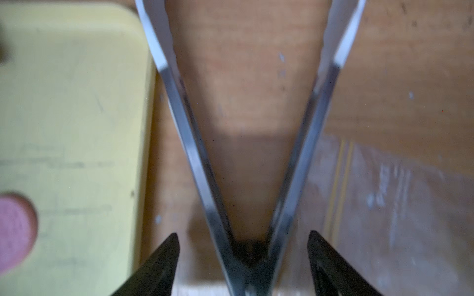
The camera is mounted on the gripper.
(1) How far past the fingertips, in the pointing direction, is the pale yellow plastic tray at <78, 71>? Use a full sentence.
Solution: In the pointing direction, the distance still to close between the jaws and the pale yellow plastic tray at <78, 71> is 63 mm.
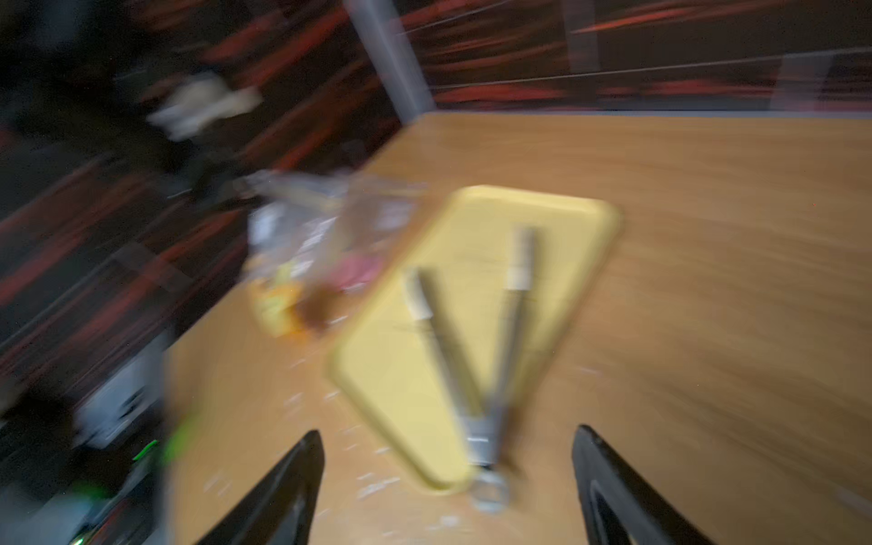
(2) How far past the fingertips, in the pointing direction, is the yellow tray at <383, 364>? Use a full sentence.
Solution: In the pointing direction, the distance still to close between the jaws and the yellow tray at <383, 364> is 189 mm.
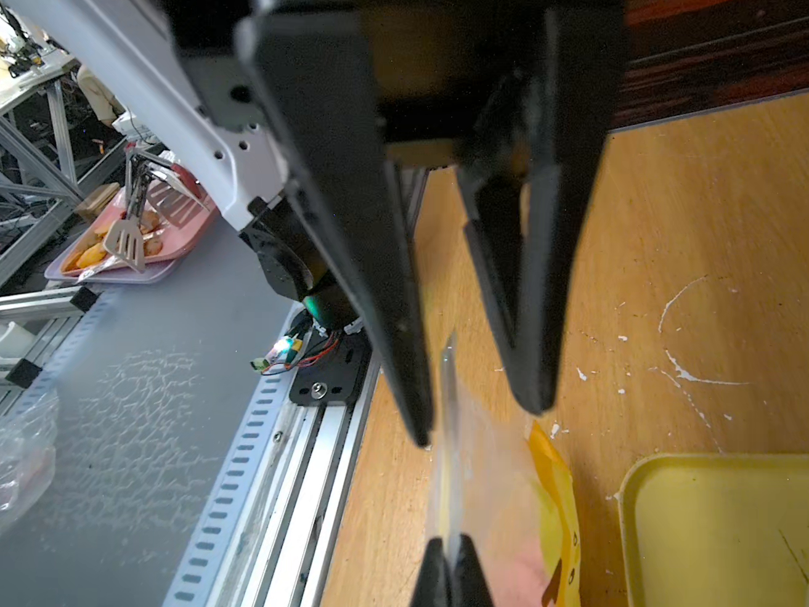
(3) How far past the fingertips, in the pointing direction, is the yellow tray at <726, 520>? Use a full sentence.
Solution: In the pointing direction, the distance still to close between the jaws and the yellow tray at <726, 520> is 107 mm.
